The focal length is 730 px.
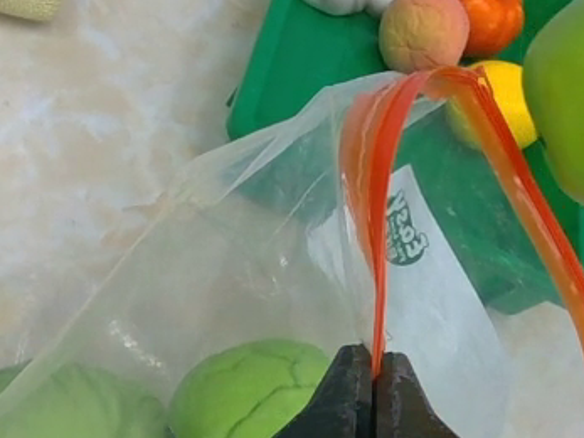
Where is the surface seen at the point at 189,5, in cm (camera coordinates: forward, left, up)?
(48.6, 6.4, 13.5)

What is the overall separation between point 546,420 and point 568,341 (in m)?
0.070

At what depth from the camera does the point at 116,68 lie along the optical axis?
17.22 inches

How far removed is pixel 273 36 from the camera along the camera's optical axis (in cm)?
41.6

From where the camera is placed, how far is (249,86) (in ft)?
1.283

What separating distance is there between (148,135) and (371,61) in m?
0.192

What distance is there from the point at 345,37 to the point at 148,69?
0.159 m

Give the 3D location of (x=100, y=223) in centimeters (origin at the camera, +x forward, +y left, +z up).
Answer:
(38.5, 9.7, -0.3)

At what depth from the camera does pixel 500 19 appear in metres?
0.552

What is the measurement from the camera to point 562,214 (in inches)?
19.01

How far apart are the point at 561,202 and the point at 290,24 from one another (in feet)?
0.736

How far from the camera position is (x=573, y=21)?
0.713 feet

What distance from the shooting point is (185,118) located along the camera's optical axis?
441 millimetres

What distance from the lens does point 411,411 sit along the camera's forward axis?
0.342ft

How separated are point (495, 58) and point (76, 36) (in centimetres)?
34.6

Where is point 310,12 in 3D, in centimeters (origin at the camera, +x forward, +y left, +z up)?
(53.3, -1.5, 14.6)

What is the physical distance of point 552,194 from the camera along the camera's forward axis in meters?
0.502
